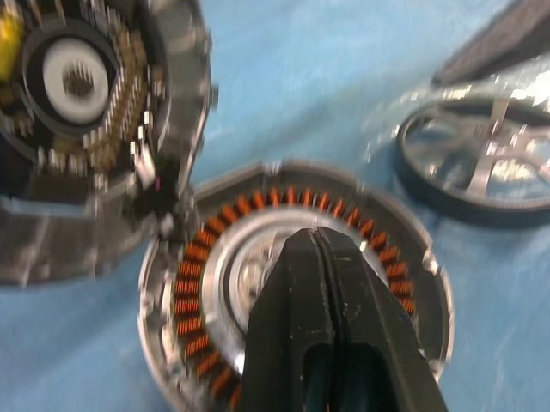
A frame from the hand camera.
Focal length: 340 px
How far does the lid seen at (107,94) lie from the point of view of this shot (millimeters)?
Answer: I'd estimate 84 mm.
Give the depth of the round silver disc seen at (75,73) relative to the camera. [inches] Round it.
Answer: The camera is 3 in from the round silver disc seen at (75,73).
